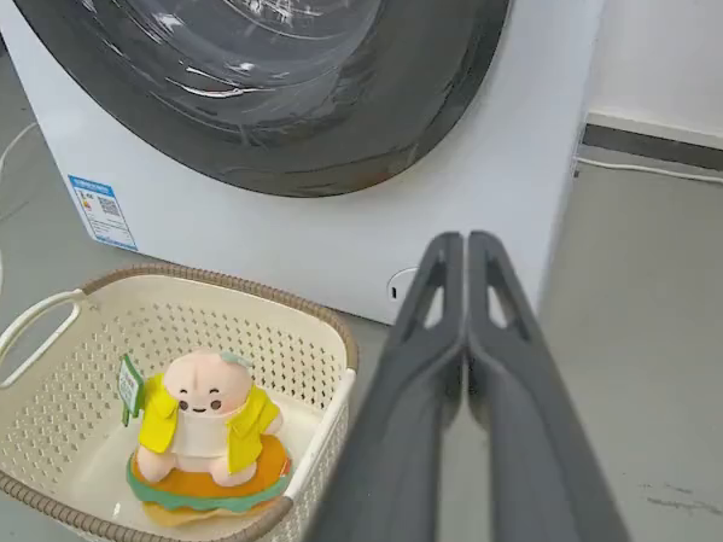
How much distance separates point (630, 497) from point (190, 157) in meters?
0.55

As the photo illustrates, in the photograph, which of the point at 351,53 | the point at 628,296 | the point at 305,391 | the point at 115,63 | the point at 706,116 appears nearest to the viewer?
the point at 351,53

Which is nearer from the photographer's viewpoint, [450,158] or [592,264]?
[450,158]

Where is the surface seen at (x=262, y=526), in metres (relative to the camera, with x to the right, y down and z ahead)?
(-0.067, 0.177, 0.442)

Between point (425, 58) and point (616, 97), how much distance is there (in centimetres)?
64.9

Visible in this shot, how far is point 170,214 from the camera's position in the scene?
0.73 metres

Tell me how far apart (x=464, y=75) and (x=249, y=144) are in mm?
224

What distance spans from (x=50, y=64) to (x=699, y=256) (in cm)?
84.9

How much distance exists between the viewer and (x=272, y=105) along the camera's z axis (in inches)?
20.61

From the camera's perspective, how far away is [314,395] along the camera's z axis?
0.65 meters

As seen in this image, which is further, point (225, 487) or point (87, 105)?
point (87, 105)

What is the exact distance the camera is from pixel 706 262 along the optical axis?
0.79 metres

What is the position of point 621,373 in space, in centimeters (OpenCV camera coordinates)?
(30.7, 12.3, 67.9)

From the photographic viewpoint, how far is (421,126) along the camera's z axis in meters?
0.45

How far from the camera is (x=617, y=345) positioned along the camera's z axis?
27.84 inches

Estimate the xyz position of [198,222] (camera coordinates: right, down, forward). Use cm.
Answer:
(-18.7, -5.8, 72.2)

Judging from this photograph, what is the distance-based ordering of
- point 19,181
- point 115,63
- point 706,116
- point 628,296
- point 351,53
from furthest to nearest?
point 19,181
point 706,116
point 628,296
point 115,63
point 351,53

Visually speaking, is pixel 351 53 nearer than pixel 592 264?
Yes

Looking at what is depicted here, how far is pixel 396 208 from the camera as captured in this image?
57.5 centimetres

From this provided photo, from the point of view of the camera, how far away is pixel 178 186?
27.27 inches

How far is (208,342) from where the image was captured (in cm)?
67.2

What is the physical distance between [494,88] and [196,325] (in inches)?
15.82

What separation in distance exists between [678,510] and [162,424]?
0.49 m
